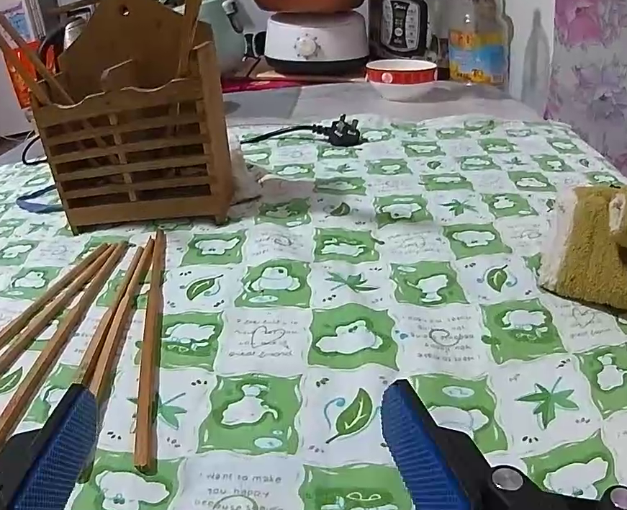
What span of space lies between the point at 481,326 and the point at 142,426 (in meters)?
0.176

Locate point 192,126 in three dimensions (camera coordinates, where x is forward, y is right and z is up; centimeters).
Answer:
(30.9, -8.7, 9.6)

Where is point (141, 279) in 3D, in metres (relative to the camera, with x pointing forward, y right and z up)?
(0.281, -0.115, -0.016)

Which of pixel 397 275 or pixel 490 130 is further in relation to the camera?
pixel 490 130

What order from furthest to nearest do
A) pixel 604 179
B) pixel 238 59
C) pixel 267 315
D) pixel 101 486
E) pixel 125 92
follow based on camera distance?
pixel 238 59
pixel 604 179
pixel 125 92
pixel 267 315
pixel 101 486

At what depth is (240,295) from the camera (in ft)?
0.849

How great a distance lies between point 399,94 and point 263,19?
192.9 centimetres

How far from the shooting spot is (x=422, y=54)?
0.820 metres

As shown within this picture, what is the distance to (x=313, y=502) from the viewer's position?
0.146 metres

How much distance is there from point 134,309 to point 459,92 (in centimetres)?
67.7

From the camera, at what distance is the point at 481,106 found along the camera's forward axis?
0.651m

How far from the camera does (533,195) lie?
0.358m

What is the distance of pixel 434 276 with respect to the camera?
0.868ft

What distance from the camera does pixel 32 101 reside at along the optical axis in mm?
286

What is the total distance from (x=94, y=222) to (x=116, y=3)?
192 mm

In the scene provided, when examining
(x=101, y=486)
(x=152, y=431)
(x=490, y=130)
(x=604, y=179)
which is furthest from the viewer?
(x=490, y=130)

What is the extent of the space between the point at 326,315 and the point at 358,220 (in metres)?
0.112

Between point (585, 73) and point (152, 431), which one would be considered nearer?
point (152, 431)

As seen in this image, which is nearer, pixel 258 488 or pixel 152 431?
pixel 258 488

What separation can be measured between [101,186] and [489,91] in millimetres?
659

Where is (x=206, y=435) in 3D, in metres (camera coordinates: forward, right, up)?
(0.174, -0.044, -0.077)

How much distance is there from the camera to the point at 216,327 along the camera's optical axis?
234mm

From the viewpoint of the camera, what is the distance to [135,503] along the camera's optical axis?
144 millimetres
